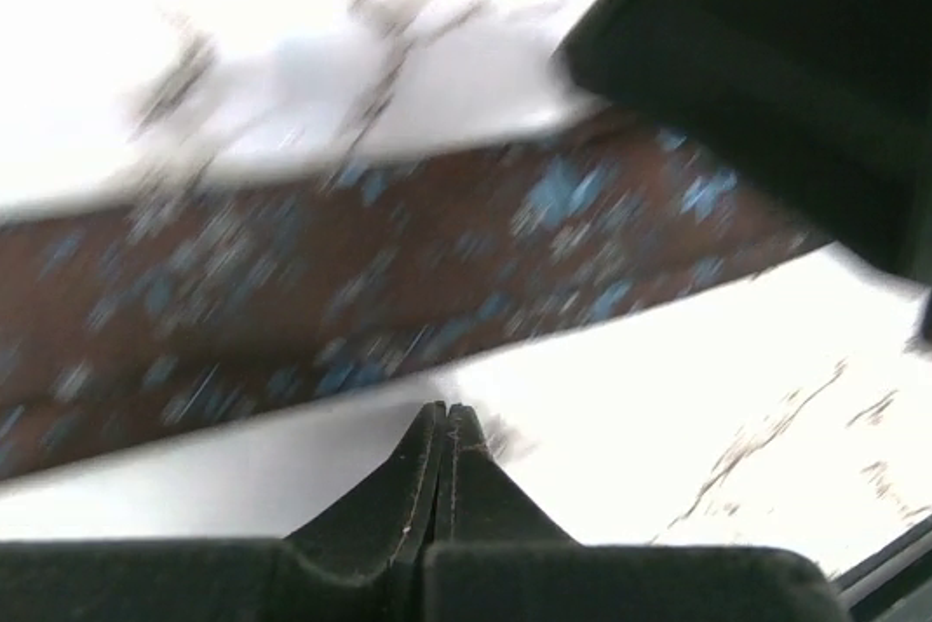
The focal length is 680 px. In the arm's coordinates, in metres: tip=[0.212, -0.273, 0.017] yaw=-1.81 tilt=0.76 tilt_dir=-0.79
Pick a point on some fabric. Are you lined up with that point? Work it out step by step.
Fabric: at (91, 333)
Going straight down, the gripper lands at: (437, 415)
Error right in the image ≈ -0.066 m
Error up in the image ≈ 0.028 m
Image right, in the arm's axes = (cos(yaw), sin(yaw)) = (cos(-1.81), sin(-1.81)) = (-0.237, -0.972)
Image up, in the arm's axes = (-sin(yaw), cos(yaw)) = (0.972, -0.237)
Move = error right · image right + error up · image up = -0.066 · (-0.237, -0.972) + 0.028 · (0.972, -0.237) = (0.043, 0.058) m
Goal = tip + move = (0.212, -0.273) + (0.043, 0.058) = (0.255, -0.215) m
Length of the move = √(0.043² + 0.058²) = 0.072 m
Lined up (within 0.02 m)? 0.072 ≥ 0.02, so no
